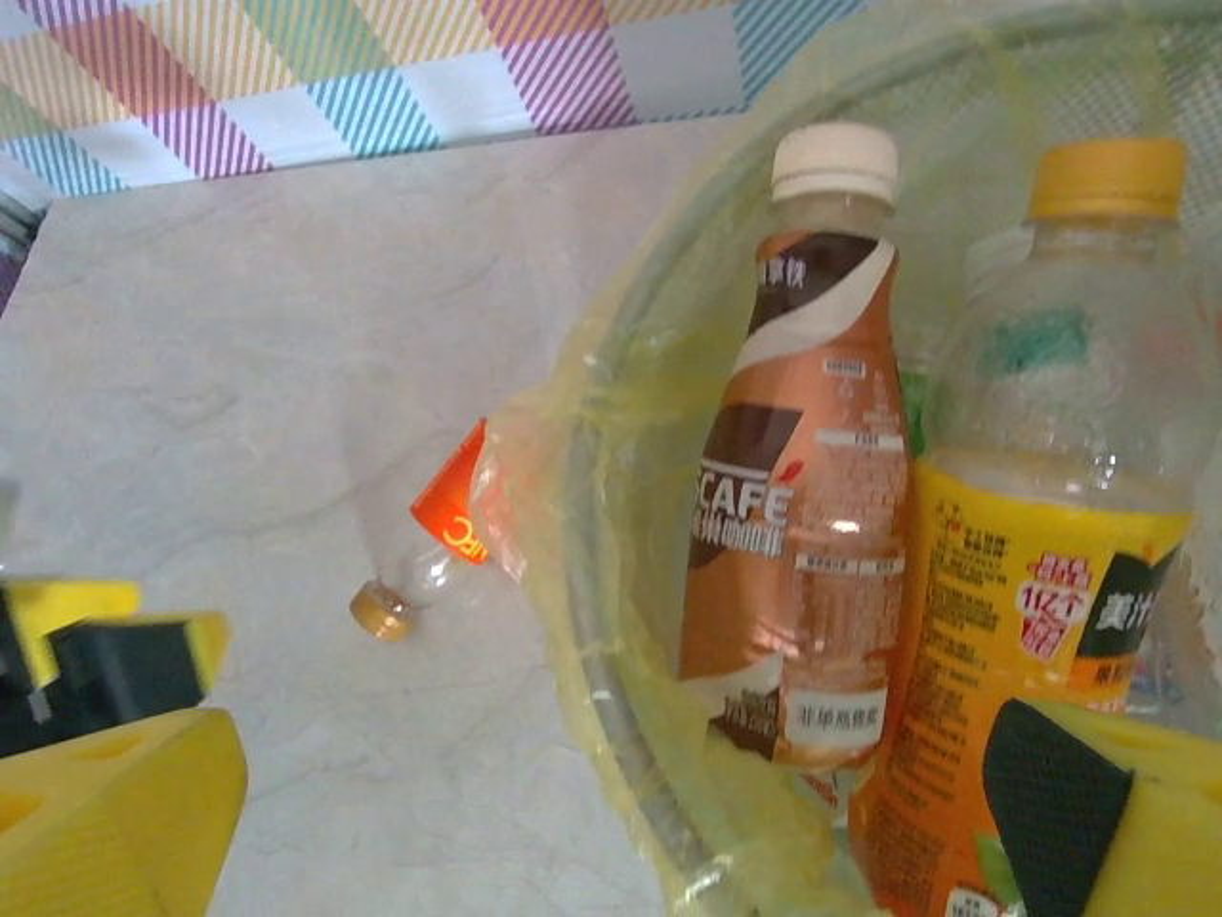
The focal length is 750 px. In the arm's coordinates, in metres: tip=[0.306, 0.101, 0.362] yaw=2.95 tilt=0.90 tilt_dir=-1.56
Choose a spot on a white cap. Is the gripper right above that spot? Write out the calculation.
White cap: pixel (846, 157)
Going straight down, the gripper lands at: (703, 763)
Offset right in the image ~ 0.048 m
Offset up in the image ~ 0.140 m
Image right, in the arm's axes = (cos(yaw), sin(yaw)) = (cos(2.95), sin(2.95)) = (-0.982, 0.190)
Image up, in the arm's axes = (-sin(yaw), cos(yaw)) = (-0.190, -0.982)
Move = offset right * image right + offset up * image up = 0.048 * (-0.982, 0.190) + 0.140 * (-0.190, -0.982) = (-0.074, -0.128) m
Target = tip + move = (0.306, 0.101) + (-0.074, -0.128) = (0.232, -0.027) m
Length of the move = sqrt((-0.074)**2 + (-0.128)**2) = 0.148 m
Lined up (within 0.02 m)? 0.148 >= 0.02, so no
